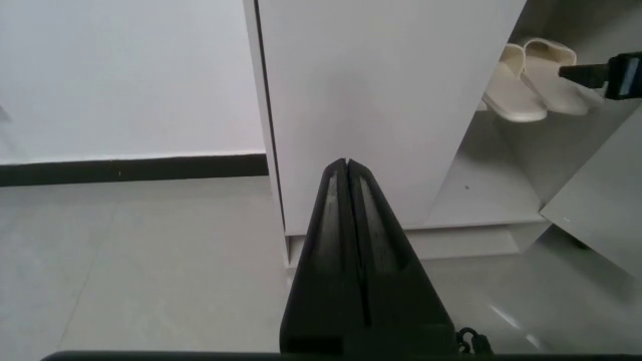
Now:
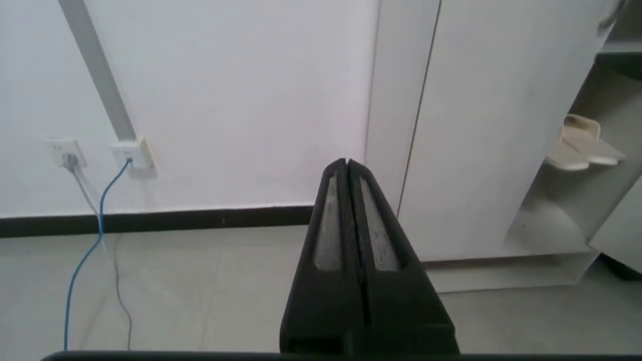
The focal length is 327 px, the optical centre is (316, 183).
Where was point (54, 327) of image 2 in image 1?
out of view
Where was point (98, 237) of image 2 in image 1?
out of view
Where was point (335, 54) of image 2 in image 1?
out of view
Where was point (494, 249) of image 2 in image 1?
[419, 218]
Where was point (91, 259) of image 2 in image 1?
out of view
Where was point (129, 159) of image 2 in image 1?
out of view
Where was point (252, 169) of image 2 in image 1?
[131, 112]
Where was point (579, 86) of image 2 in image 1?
out of view
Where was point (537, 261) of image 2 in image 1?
[486, 227]
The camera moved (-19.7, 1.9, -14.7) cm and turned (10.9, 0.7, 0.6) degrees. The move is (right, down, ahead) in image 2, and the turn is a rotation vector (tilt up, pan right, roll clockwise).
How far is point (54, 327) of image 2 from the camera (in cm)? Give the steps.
Same point in image 1: out of view, so can't triangulate
Estimated depth ≈ 65.9 cm
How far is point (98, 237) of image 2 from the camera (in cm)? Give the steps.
Same point in image 1: out of view, so can't triangulate
Estimated depth ≈ 80.4 cm
